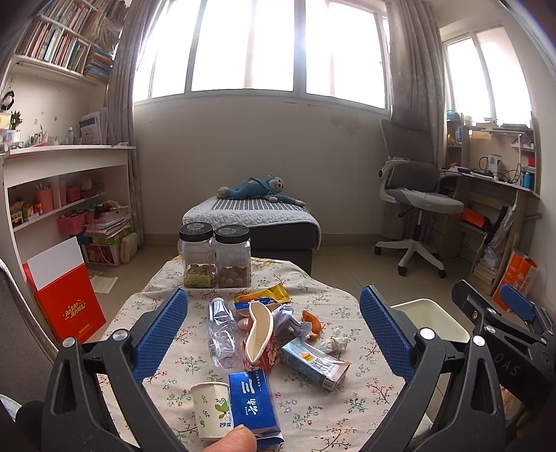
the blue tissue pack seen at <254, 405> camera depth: 0.217 m.
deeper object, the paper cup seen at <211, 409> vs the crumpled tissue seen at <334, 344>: The crumpled tissue.
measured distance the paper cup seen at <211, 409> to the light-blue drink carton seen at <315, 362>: 0.191 m.
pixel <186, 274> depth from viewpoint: 0.541 m.
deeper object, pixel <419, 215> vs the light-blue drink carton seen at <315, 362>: Pixel <419, 215>.
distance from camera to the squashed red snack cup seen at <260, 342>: 0.285 m.
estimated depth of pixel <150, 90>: 1.137 m.
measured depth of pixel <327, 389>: 0.274 m.
